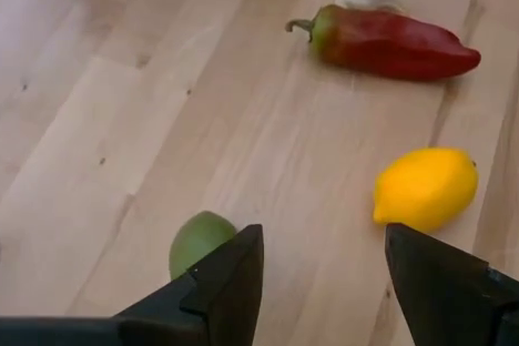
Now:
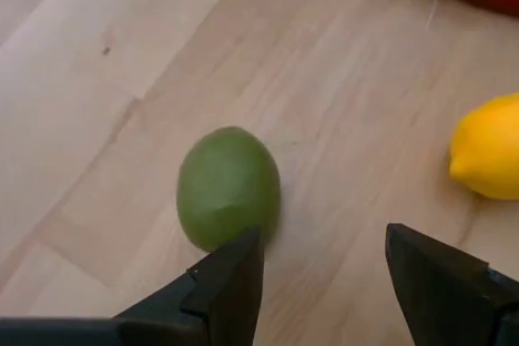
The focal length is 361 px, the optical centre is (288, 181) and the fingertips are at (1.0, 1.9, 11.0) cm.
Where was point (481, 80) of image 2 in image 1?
[397, 137]
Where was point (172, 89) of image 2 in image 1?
[157, 183]
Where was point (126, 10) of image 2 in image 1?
[113, 126]
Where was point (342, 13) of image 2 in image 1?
[280, 101]
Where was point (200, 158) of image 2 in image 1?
[184, 241]
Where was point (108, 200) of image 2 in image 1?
[119, 279]
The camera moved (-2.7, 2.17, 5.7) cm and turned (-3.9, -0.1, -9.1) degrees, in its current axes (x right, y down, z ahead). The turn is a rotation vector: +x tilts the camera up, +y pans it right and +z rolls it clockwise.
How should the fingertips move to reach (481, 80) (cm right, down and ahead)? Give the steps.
In image 1: (397, 137)
Lens distortion: small
With the camera's turn undone = (397, 137) rotated by (3.9, 0.1, 9.1) degrees = (406, 130)
Shift in x = 406 − 481 = -75 px
Pixels from centre = 406 − 288 = 118 px
Depth = (focal length × move right − pixels from centre × move ahead) / shift = (361 × (-2.7) − 118 × 5.7) / (-75) = (-974.7 − 672.6) / (-75) = -1647.3 / (-75) = 22.0 cm
Right of the camera = (x − centre x) × depth / focal length = (481 − 288) × 22.0 / 361 = 11.8 cm
Down from the camera = (y − centre y) × depth / focal length = (80 − 181) × 22.0 / 361 = -6.2 cm
From the fingertips = (right, down, depth) − fingertips = (11.8, -6.2, 22.0) − (1.0, 1.9, 11.0) = (10.8, -8.1, 11.0) cm
Would the fingertips close on that exact spot? no
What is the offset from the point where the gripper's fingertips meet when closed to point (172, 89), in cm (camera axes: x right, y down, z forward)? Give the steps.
In image 1: (157, 183)
Lens distortion: small
With the camera's turn undone = (157, 183) rotated by (3.9, 0.1, 9.1) degrees = (160, 138)
Shift in y = 138 − 89 = 49 px
Pixels from centre = 138 − 181 = -43 px
Depth = (focal length × move down − pixels from centre × move ahead) / shift = (361 × 2.17 − (-43) × 5.7) / 49 = (783.37 − (-245.1)) / 49 = 1028.47 / 49 = 21.0 cm
Right of the camera = (x − centre x) × depth / focal length = (172 − 288) × 21.0 / 361 = -6.7 cm
Down from the camera = (y − centre y) × depth / focal length = (89 − 181) × 21.0 / 361 = -5.4 cm
From the fingertips = (right, down, depth) − fingertips = (-6.7, -5.4, 21.0) − (1.0, 1.9, 11.0) = (-7.7, -7.3, 10.0) cm
Would the fingertips close on that exact spot? no
